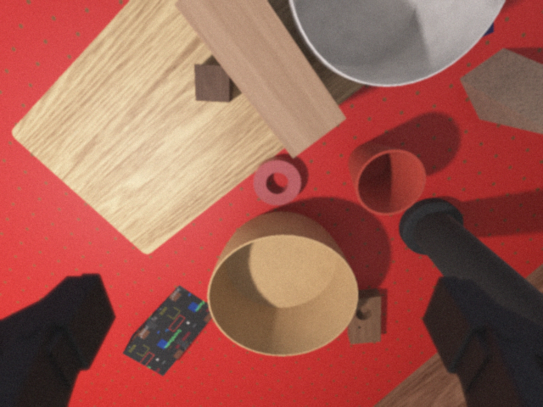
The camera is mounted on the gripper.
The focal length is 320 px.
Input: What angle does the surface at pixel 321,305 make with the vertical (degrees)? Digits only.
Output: 9
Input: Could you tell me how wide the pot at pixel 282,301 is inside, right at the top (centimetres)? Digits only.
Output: 20.1
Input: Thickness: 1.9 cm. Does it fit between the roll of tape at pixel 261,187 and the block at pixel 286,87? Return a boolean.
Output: True
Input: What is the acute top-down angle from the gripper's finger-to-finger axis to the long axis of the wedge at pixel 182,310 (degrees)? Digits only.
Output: 49
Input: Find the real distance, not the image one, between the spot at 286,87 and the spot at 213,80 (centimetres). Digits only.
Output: 13.6
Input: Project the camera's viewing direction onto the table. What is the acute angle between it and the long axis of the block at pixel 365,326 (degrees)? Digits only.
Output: 7
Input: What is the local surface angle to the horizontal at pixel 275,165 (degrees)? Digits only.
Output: 1
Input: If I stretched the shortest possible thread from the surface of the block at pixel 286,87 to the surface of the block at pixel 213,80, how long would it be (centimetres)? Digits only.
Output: 0.4
